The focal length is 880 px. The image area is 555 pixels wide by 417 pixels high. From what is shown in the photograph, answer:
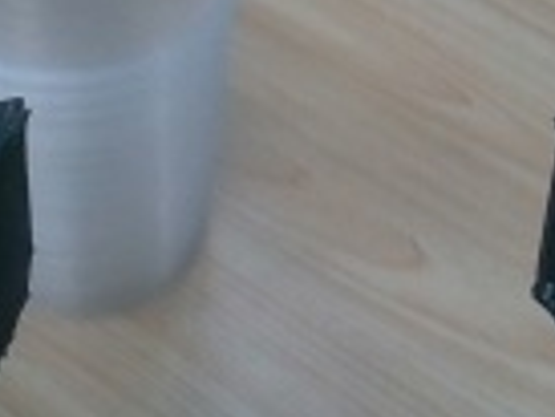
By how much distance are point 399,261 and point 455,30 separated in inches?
3.97

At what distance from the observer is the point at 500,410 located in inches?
9.34

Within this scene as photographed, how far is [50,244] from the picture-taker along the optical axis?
0.675 feet

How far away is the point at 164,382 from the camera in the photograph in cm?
22.8

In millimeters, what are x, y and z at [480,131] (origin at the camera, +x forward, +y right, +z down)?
(289, 65, -25)

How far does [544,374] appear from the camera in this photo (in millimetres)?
245

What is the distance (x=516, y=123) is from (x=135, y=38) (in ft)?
0.550

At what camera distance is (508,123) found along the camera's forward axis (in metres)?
0.293

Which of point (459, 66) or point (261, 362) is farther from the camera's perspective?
point (459, 66)

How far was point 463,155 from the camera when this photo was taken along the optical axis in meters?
0.283

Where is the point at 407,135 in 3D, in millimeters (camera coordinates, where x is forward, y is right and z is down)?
(285, 41, -24)

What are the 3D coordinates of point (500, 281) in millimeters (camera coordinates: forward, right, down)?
(259, 62, 20)

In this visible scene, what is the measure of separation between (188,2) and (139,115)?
2.6 centimetres

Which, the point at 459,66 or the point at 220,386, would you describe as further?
the point at 459,66

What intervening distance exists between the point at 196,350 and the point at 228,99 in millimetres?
88

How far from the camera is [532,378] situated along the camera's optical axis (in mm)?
244

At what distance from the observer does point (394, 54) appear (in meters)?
0.304

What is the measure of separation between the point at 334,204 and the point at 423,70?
66mm

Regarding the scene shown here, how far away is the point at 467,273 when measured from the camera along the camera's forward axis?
0.259m

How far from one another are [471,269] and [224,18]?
112 mm
